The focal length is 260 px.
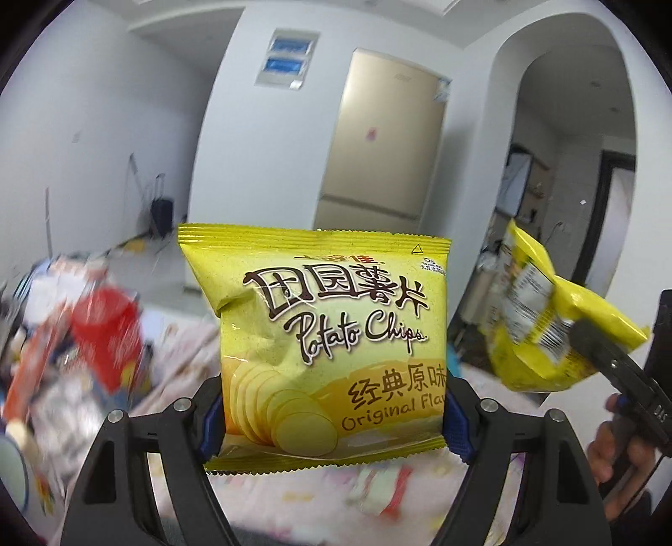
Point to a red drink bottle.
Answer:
(109, 332)

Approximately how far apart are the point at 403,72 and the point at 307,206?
109.2cm

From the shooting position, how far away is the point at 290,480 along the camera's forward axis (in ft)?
0.818

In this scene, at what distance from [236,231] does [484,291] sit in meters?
1.789

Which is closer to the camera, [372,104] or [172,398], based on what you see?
[172,398]

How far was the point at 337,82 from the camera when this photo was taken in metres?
1.369

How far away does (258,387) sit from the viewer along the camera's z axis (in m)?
0.073

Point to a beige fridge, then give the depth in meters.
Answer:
[378, 147], 1.118 meters

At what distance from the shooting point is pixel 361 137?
1.097 meters

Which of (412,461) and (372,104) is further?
(372,104)

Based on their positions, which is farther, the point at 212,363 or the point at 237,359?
the point at 212,363

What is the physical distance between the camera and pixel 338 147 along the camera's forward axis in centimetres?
111.4

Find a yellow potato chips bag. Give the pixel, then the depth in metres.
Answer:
[324, 336], 0.078 metres

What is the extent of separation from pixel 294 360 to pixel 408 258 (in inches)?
2.28

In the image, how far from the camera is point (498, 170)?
1.233 metres

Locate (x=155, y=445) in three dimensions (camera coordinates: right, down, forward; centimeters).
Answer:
(-5.6, 5.1, 5.4)

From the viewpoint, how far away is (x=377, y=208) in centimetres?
124.4

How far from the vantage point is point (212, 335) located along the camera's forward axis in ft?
1.451

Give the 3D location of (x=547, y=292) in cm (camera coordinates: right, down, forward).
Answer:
(13.0, 0.5, 12.0)

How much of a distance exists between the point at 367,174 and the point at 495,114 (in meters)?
0.947
